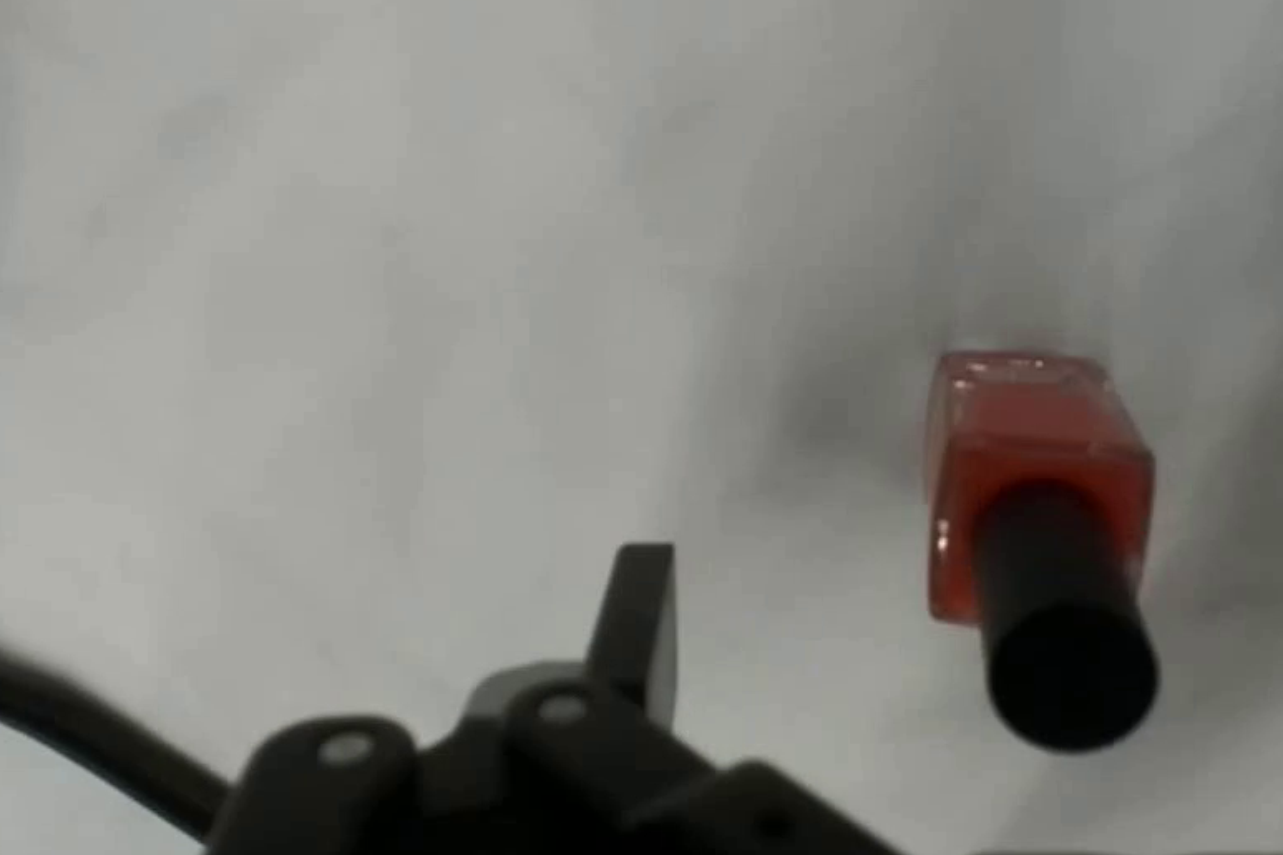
Scanning this image right to left, as in Arabic, would you reach the white cloth at column 380, row 198 before or after the centre?
(A) before (B) after
-> (B)
When the small red bottle at column 1038, row 459 is dragged toward the photo's centre, which side of it trails, right or left?
(A) right (B) left
-> (A)
Would the NumPy slice img[:, :img.shape[1] // 2] include the part of the white cloth at column 380, row 198?
(A) yes (B) no
-> (A)
